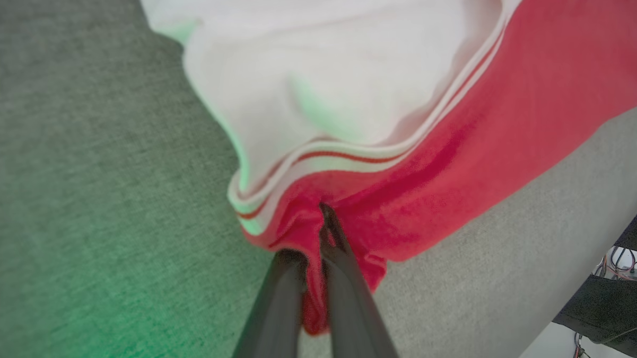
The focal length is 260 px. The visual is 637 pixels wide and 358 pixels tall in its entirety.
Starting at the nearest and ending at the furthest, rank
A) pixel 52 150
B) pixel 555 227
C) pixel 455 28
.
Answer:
pixel 52 150 < pixel 455 28 < pixel 555 227

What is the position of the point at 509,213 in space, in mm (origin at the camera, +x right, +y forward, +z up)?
(103, 138, -19)

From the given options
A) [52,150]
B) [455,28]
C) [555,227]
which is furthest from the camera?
[555,227]

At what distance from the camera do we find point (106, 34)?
6.7 centimetres

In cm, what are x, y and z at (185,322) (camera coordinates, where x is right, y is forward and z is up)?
(-4.2, 8.1, -4.5)

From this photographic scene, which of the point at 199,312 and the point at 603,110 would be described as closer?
the point at 199,312

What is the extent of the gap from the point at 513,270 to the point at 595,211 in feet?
0.315

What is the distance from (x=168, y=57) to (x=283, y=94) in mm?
34

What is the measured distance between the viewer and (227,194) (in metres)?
0.081

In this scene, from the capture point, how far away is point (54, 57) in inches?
2.49

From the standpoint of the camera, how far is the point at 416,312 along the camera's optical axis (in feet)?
0.407

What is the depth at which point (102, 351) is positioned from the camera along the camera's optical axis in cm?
7.4

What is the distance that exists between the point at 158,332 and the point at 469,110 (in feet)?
0.472

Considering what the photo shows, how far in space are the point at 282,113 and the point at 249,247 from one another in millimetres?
45

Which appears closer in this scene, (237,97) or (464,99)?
(237,97)

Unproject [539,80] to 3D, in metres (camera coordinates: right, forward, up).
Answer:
(0.118, 0.131, 0.052)

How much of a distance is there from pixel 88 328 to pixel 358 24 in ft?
0.414

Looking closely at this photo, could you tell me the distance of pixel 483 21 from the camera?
0.108 metres

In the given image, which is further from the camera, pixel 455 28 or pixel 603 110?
pixel 603 110

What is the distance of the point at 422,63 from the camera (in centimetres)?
10.0

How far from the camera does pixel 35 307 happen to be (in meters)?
0.068

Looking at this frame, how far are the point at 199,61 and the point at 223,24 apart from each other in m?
0.012

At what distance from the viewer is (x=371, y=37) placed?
3.52 inches
